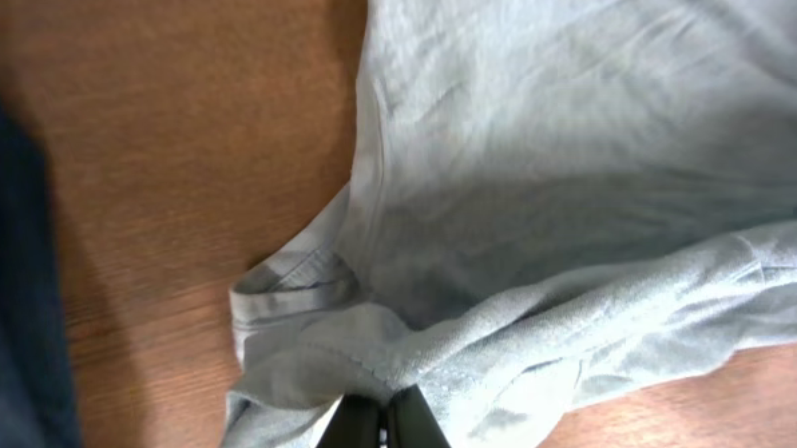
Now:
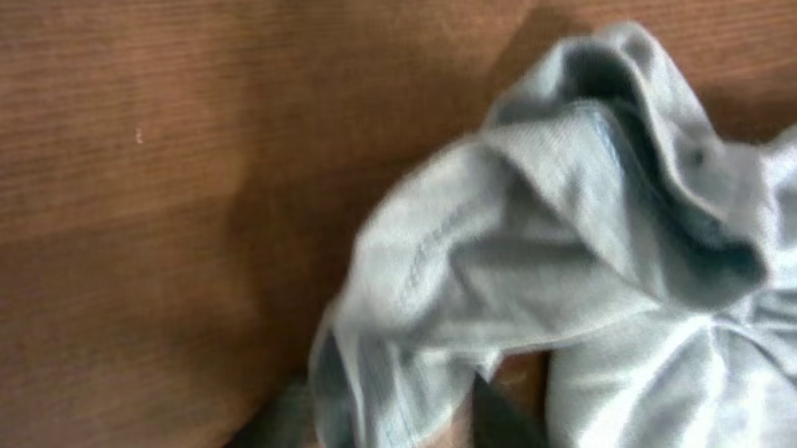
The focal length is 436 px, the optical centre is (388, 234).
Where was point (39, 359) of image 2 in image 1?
out of view
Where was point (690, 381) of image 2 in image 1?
out of view
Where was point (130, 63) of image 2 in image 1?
out of view
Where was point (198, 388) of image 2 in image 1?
out of view
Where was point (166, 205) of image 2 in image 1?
out of view
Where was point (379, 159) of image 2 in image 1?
out of view
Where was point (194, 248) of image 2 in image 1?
out of view
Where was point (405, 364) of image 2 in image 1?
out of view
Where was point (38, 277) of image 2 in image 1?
out of view
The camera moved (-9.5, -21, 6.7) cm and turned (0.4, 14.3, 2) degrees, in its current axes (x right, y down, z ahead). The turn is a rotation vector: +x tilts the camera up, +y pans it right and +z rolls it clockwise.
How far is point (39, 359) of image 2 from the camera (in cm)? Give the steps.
In image 1: out of view, so can't triangulate
Depth by eye ≈ 8.5 cm
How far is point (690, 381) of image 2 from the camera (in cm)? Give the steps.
In image 1: out of view, so can't triangulate
Depth by eye ≈ 11.7 cm
